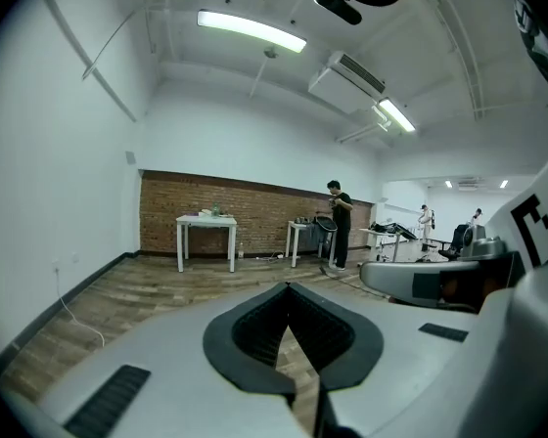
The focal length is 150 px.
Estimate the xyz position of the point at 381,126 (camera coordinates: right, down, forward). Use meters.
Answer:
(1.943, -1.691, 2.015)

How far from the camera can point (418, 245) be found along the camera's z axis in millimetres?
4075

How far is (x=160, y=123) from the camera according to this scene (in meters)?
1.798

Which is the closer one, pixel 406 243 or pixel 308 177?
pixel 308 177

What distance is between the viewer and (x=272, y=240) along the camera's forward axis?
9.410ft

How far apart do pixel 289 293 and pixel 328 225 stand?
7.721 feet

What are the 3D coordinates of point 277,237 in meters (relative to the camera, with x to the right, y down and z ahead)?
(0.065, 0.359, 2.897)

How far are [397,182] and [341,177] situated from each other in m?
2.533

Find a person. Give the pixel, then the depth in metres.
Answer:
(339, 222), 2.346 metres

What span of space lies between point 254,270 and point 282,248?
0.873 meters

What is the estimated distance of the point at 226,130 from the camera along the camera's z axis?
220.1cm

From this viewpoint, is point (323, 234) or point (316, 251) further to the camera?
point (316, 251)

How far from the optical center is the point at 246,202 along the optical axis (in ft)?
8.569

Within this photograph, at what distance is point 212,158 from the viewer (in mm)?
2193

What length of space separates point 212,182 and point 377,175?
4.390 m

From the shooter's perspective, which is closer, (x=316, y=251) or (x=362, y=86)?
(x=362, y=86)

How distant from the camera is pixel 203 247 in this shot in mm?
2414

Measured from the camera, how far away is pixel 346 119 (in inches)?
100.75
